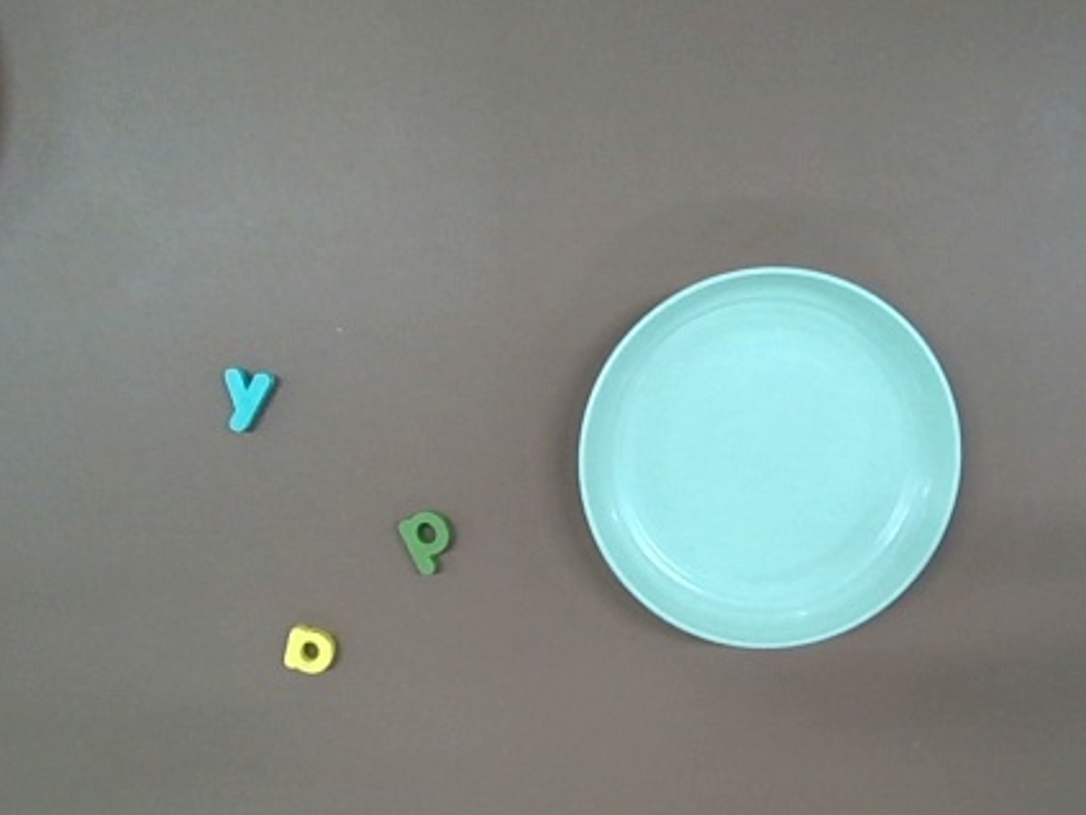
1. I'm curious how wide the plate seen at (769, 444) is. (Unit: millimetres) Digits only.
197
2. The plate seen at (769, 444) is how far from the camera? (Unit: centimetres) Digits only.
53.3
